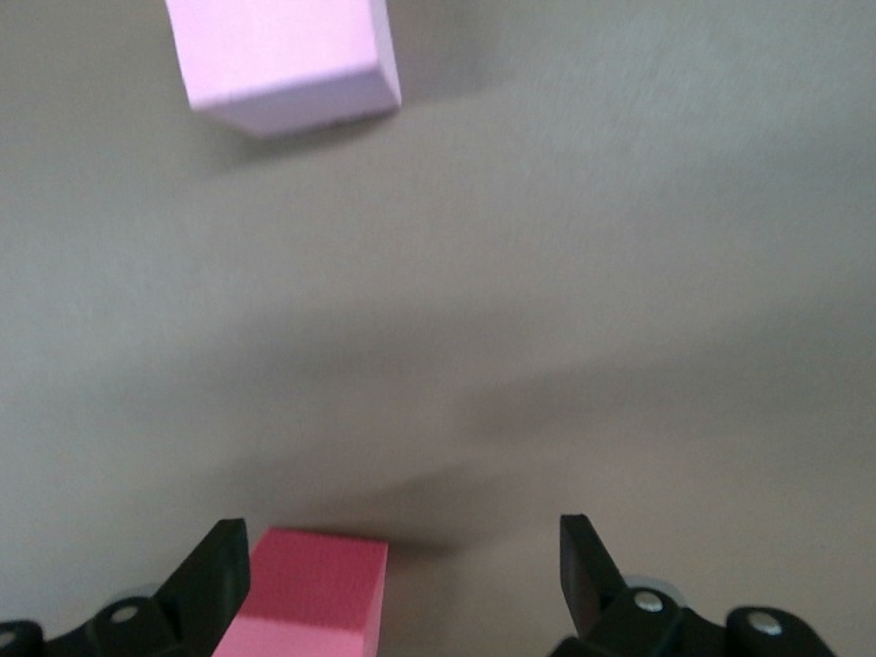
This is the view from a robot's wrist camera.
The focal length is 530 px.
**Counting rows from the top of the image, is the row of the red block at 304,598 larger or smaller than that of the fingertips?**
larger

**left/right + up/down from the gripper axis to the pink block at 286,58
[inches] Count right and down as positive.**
-1, -6

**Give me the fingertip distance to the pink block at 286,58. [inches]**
6

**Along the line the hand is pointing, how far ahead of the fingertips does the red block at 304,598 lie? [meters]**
0.04

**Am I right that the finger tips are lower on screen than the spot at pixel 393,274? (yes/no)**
yes

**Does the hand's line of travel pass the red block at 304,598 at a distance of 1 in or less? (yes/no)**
no

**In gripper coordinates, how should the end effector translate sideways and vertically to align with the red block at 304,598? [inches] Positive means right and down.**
-2, 2

